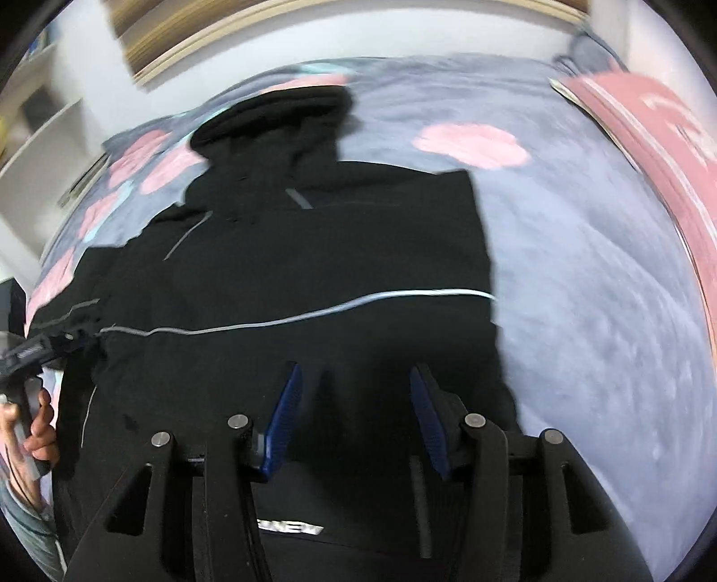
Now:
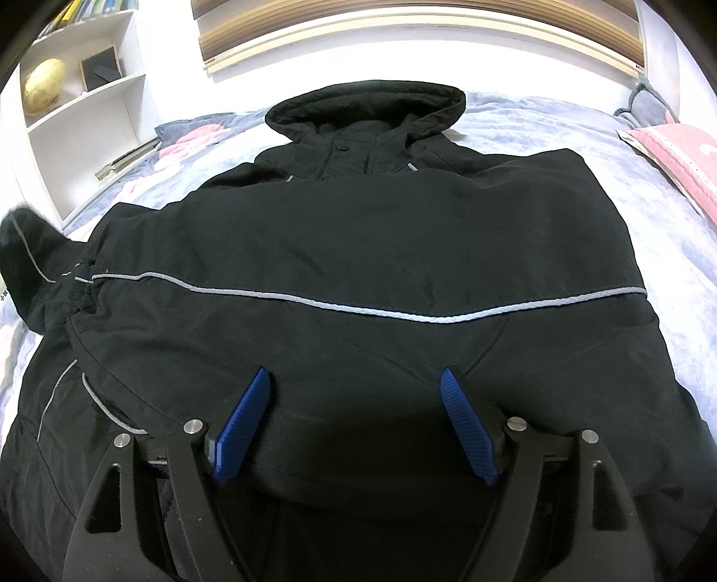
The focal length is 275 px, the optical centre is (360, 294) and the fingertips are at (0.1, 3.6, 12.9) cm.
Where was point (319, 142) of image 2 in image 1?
[230, 170]
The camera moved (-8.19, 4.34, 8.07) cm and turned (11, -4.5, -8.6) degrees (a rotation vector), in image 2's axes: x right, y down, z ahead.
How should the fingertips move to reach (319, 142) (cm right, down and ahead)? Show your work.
Match in image 1: (230, 170)
Lens distortion: too large to triangulate
Estimated depth ≈ 27.5 cm
Right of the camera ≈ -4.6 cm
Down from the camera ≈ -17.3 cm
From the fingertips = (right, down, depth) - fingertips = (-4.6, -17.3, 27.5) - (0.1, 3.6, 12.9) = (-4.7, -20.9, 14.6) cm
Between the fingers? no
